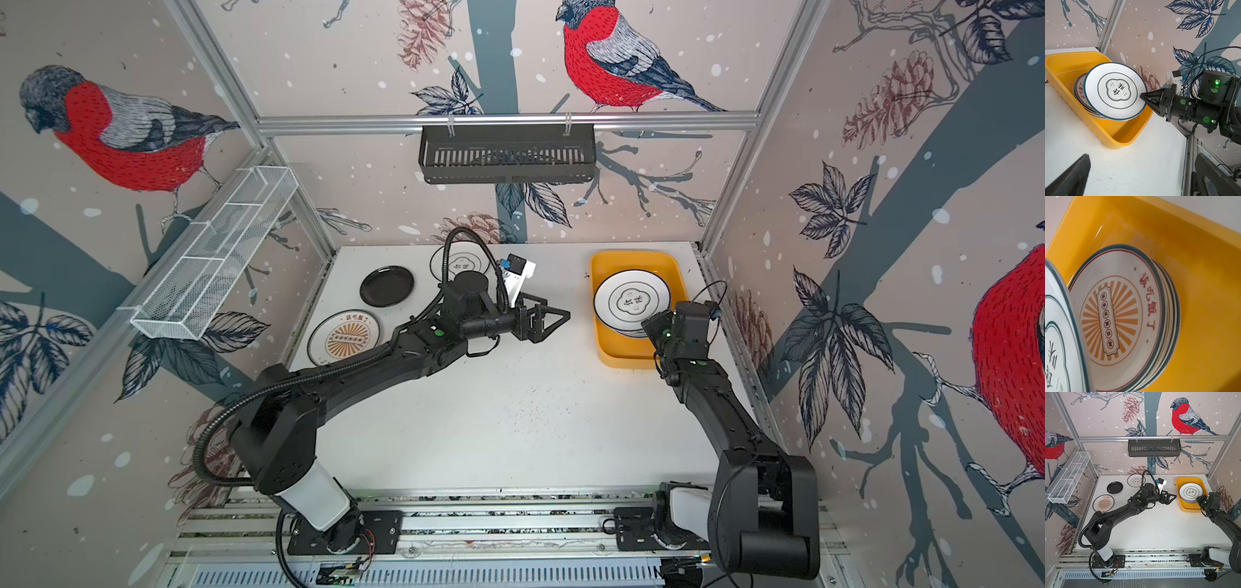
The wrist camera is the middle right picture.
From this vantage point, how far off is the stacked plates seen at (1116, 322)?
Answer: 21.3 centimetres.
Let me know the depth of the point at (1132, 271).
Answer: 21.2 centimetres.
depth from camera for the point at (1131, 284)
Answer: 21.2 centimetres.
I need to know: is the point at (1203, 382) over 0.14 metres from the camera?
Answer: Yes.
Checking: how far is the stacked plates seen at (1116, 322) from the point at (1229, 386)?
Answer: 12.4 centimetres.
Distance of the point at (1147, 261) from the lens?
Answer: 19.8 centimetres.
